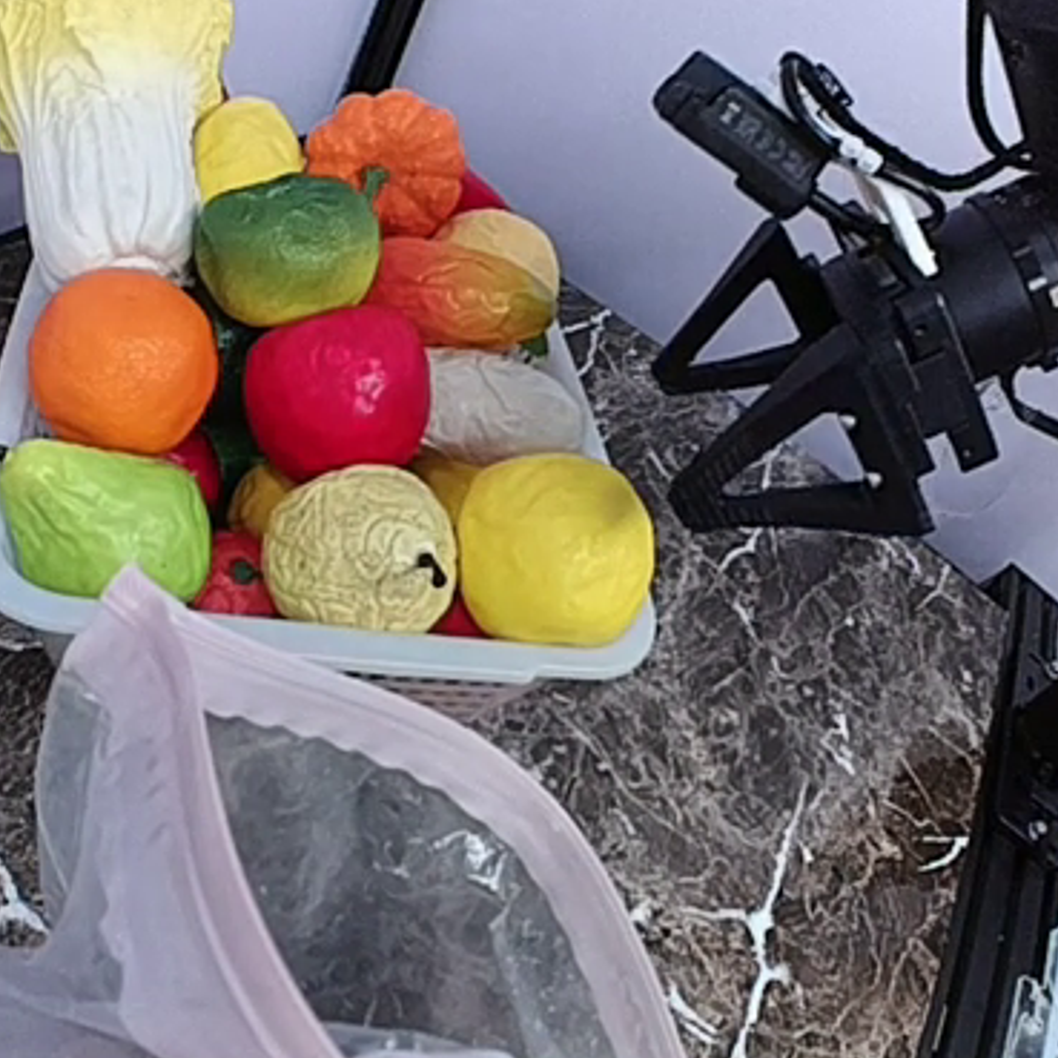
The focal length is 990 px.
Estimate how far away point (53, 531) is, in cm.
30.6
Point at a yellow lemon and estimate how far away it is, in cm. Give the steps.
Position in the image: (557, 540)
Edges: (463, 550), (652, 550)
Apparent size = 652 − 463 = 189 px
Real size ≈ 7.0 cm
Distance = focal length × real size ÷ apparent size = 990 × 7.0 ÷ 189 = 36.7 cm
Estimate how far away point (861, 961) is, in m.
0.45
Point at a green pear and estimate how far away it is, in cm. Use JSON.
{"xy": [87, 511], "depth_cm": 30.8}
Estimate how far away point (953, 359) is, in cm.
25.9
